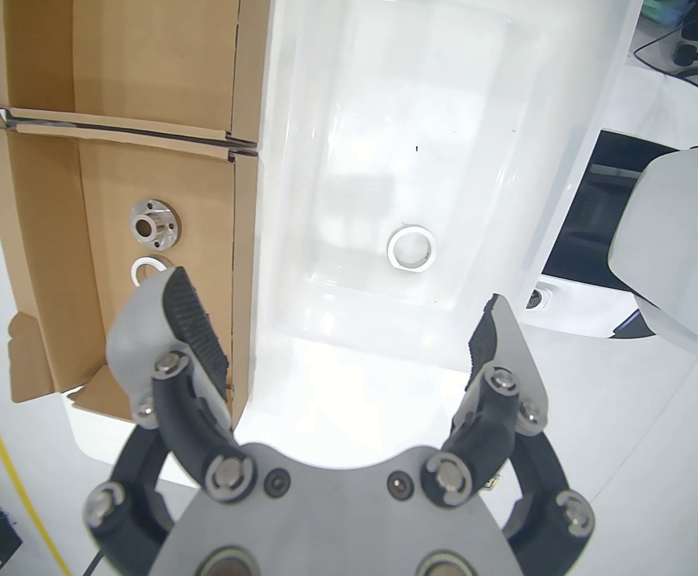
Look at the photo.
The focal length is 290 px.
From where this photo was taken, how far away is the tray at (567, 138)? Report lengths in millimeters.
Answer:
Approximately 261 millimeters
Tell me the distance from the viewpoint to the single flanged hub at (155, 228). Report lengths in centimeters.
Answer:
Approximately 28.8 centimeters
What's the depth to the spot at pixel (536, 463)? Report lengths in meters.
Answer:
Approximately 0.073 meters
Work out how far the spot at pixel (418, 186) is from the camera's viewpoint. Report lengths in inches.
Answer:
Approximately 11.0 inches
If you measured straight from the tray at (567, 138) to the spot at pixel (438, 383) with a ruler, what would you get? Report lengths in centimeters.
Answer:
Approximately 29.4 centimeters
